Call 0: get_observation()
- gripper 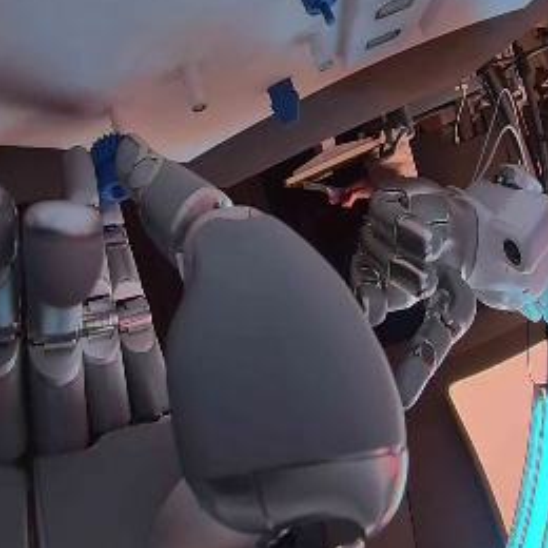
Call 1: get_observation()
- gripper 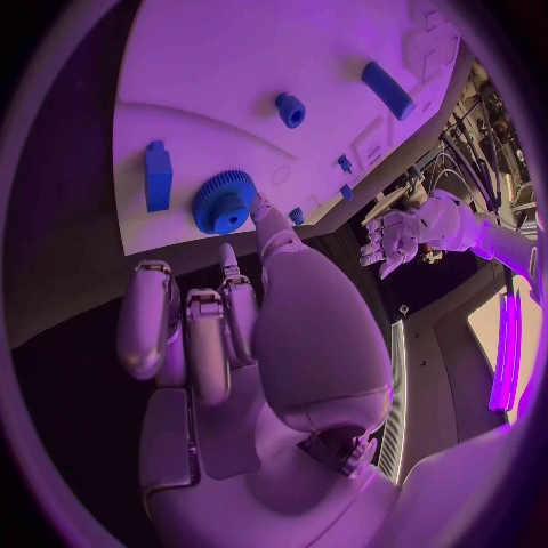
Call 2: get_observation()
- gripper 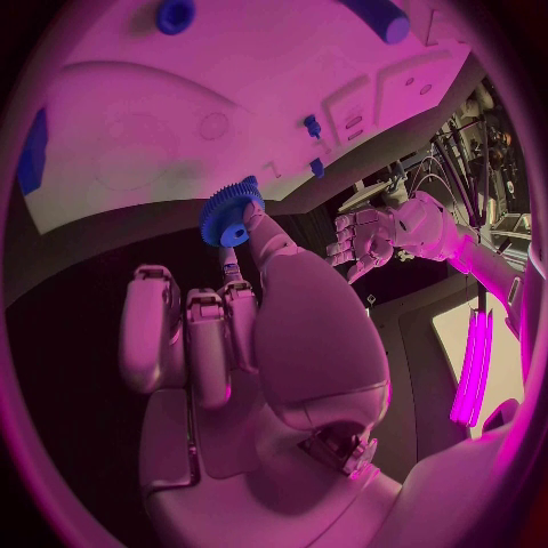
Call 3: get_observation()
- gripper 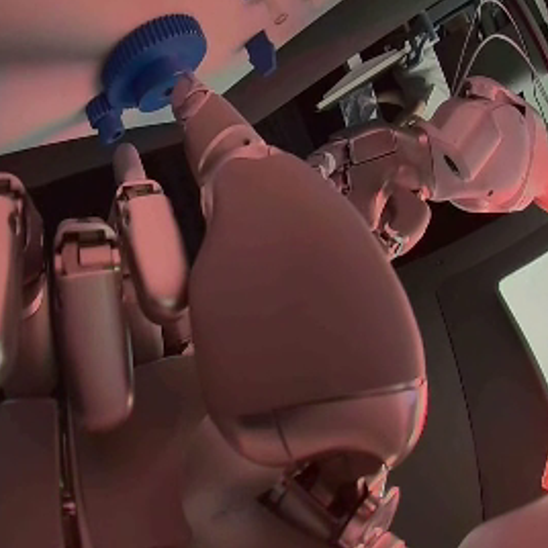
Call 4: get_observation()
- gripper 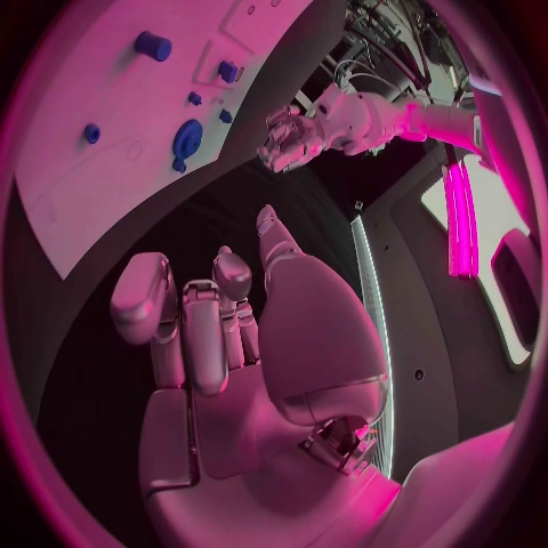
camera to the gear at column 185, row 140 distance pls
7.4 inches

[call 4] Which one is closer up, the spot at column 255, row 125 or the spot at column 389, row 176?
The spot at column 255, row 125

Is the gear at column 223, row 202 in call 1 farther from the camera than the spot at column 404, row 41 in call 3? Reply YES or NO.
NO

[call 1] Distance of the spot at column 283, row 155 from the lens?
5.0 inches

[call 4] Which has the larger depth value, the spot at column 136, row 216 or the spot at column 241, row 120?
The spot at column 241, row 120

